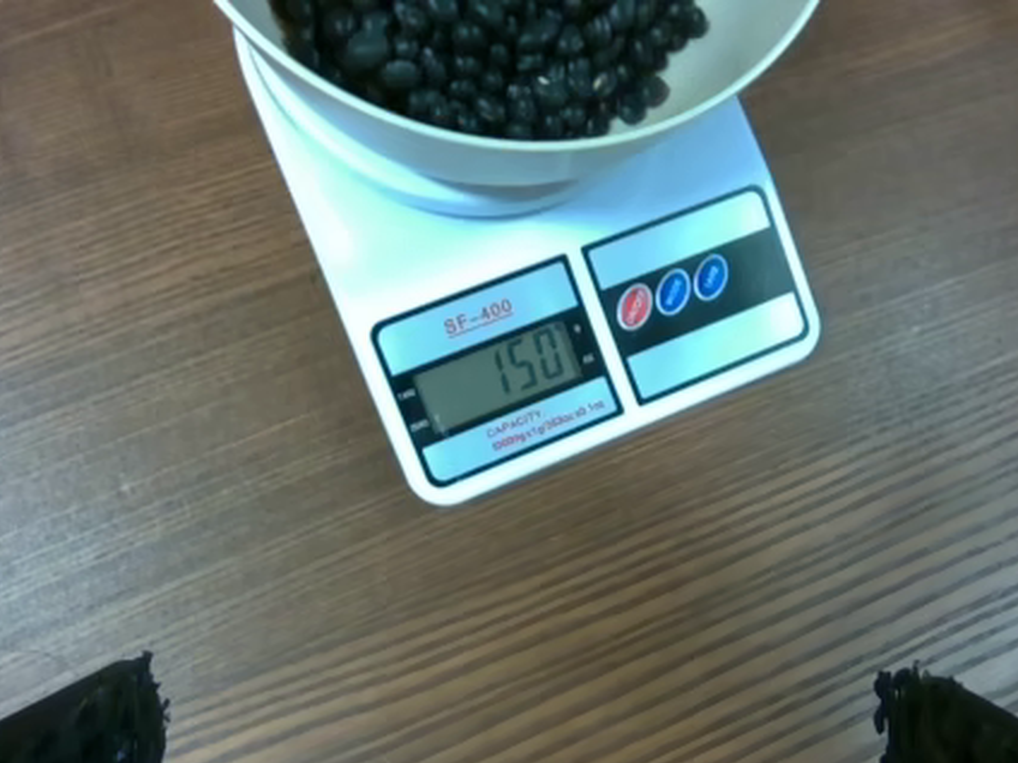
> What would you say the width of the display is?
2.0 centimetres
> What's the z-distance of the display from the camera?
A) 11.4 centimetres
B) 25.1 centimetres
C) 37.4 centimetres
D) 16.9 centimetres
B
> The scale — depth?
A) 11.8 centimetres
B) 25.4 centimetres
B
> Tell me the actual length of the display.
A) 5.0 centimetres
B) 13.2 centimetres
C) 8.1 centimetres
A
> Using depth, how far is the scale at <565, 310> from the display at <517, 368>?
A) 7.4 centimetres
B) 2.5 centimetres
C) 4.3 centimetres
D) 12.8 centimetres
B
